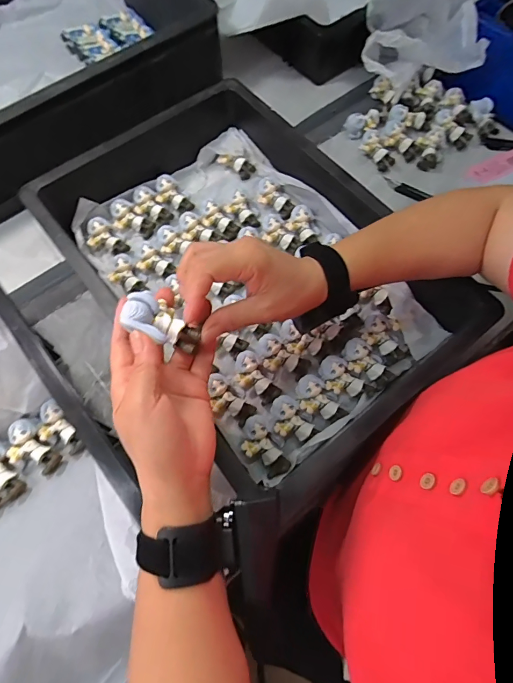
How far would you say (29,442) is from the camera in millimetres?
404

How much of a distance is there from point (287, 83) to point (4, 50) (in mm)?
478

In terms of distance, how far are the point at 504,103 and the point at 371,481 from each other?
519mm

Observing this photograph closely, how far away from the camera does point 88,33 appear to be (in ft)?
2.033

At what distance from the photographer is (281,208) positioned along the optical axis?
52.1cm

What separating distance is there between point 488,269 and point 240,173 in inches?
13.41

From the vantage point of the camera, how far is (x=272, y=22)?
53.2 centimetres

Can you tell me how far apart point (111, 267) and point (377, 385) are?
0.348 meters

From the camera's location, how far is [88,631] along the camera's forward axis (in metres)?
0.319

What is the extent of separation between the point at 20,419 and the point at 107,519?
0.144 meters

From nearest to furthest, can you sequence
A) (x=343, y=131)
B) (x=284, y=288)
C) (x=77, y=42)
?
(x=284, y=288), (x=343, y=131), (x=77, y=42)

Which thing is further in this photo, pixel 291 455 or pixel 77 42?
pixel 77 42

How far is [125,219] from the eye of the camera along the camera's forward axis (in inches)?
20.12

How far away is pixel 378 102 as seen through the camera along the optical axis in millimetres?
554

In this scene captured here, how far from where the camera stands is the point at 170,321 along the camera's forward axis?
30.5 cm

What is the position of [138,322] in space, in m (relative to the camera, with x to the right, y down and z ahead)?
(-0.087, -0.014, 0.289)

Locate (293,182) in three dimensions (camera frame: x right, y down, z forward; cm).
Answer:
(4.7, -20.3, 50.0)

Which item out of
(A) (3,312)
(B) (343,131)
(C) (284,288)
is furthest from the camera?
(B) (343,131)

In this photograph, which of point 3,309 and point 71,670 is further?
point 3,309

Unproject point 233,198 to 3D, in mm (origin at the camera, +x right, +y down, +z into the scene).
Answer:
(-30, -189, 520)

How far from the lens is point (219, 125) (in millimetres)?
535

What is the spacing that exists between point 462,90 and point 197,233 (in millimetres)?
398

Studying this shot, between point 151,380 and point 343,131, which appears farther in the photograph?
point 343,131
